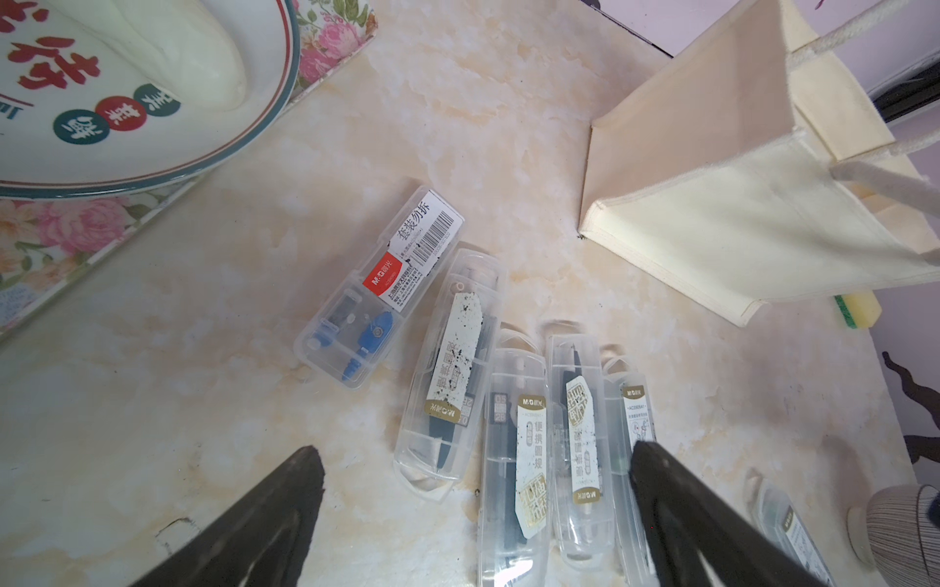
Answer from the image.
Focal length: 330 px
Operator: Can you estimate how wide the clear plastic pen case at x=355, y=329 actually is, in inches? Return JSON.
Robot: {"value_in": 1.5}
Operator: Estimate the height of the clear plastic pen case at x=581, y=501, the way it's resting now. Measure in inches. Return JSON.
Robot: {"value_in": 0.7}
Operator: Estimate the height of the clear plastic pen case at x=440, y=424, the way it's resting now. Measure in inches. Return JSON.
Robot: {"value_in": 0.8}
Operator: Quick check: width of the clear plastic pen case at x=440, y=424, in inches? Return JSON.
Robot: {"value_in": 1.8}
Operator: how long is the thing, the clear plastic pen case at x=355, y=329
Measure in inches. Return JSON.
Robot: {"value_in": 4.8}
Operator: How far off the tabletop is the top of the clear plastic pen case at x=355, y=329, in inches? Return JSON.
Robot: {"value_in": 0.7}
